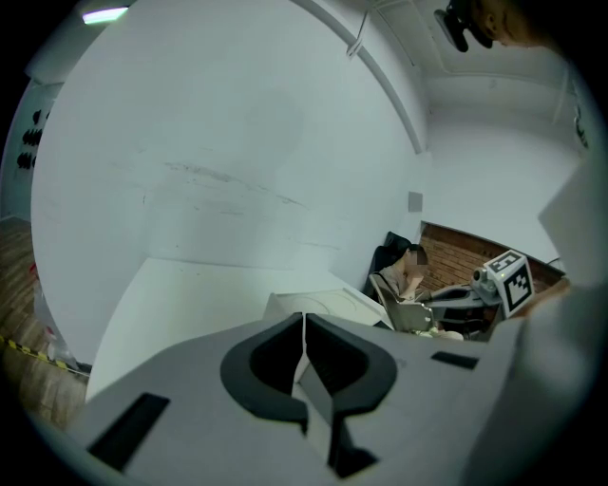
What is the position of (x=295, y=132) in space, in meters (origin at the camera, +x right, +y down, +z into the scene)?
(-0.033, -0.431, 0.480)

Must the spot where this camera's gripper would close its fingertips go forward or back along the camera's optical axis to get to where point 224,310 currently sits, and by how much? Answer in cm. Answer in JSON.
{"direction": "forward", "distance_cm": 17.1}

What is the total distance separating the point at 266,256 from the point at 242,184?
0.288 metres

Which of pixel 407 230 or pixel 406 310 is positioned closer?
pixel 406 310

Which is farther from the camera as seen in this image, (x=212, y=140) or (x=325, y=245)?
(x=325, y=245)

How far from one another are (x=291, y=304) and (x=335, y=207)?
1.868 ft

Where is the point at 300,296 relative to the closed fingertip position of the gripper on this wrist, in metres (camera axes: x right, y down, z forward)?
(-0.016, 0.067, 0.196)

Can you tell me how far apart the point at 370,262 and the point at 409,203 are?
87.8 cm

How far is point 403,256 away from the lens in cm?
104.3

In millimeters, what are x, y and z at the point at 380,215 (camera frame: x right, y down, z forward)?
(585, -204, 1022)

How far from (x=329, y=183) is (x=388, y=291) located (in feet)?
1.855

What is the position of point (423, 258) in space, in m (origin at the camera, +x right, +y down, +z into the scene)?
(0.962, 0.133, 0.967)

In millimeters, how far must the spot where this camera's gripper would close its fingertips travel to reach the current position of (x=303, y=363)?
129

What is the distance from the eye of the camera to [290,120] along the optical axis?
17.71 inches

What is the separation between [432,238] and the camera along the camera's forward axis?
1.320 m

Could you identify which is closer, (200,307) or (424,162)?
(200,307)

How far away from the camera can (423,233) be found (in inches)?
55.44

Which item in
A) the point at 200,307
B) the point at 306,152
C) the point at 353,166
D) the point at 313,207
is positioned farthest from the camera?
the point at 353,166

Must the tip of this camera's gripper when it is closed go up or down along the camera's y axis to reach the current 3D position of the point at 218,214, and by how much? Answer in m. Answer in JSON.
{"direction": "up", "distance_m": 0.146}

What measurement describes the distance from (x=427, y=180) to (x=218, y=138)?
1915mm

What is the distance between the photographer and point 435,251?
1.279 m

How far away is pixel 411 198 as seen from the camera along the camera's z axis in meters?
1.295

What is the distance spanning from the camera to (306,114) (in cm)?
47.4

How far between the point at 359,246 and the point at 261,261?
26.76 inches

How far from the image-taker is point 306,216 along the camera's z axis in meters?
0.627

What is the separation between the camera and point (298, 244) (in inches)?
25.40

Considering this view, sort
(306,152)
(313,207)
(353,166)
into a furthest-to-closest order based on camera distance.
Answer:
(353,166), (313,207), (306,152)
